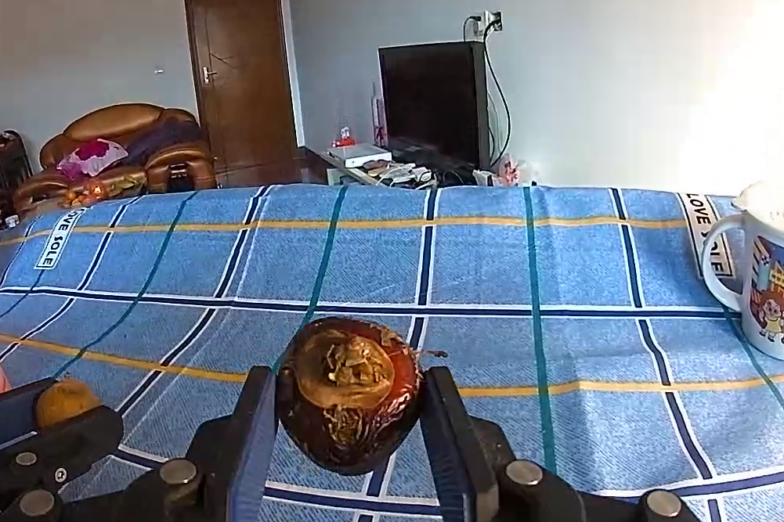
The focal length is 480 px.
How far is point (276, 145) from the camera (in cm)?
449.0
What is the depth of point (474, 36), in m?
1.575
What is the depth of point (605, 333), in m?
0.279
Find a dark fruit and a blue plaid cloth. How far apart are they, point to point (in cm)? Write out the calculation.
Dark fruit: pixel (346, 389), depth ≈ 10.9 cm
Blue plaid cloth: pixel (572, 315), depth ≈ 29.7 cm
Offset across the image ≈ 15.3 cm
Depth offset = 29.7 − 10.9 = 18.8 cm
Straight-line distance = √(offset across the image² + depth offset²) = √(15.3² + 18.8²) = 24.2 cm
